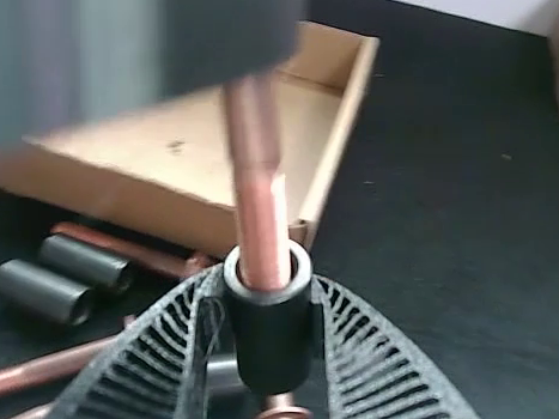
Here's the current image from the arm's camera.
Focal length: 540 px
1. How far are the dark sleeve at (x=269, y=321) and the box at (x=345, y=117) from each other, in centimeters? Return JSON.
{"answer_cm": 16.3}
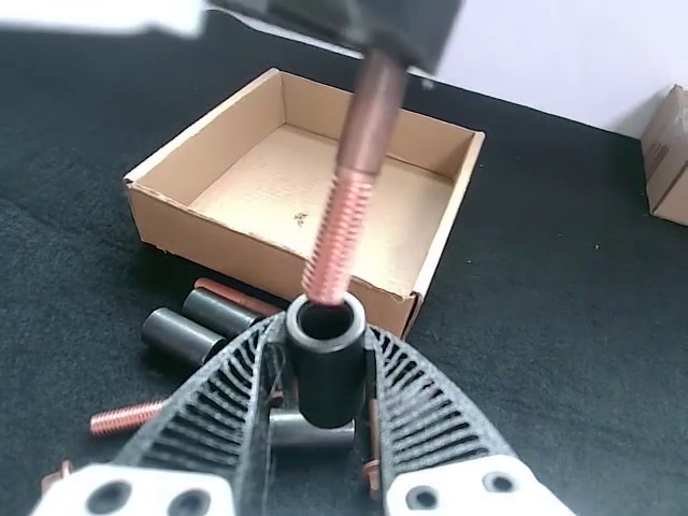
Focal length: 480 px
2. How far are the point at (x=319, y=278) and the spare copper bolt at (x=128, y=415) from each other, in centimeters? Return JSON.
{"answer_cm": 13.2}
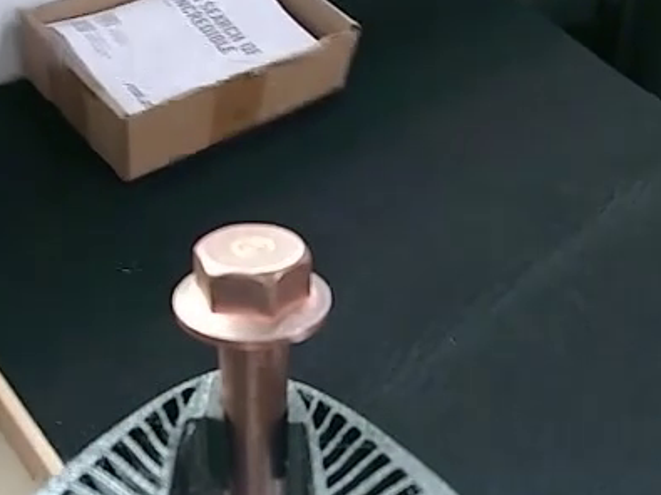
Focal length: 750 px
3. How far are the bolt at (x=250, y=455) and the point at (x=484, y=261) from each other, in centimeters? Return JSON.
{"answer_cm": 43.9}
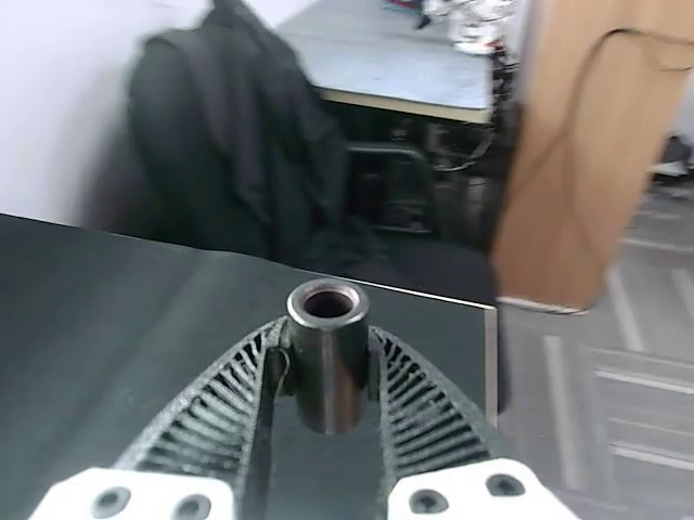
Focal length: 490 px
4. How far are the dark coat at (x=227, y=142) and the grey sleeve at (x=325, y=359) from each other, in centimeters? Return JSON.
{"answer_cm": 72.0}
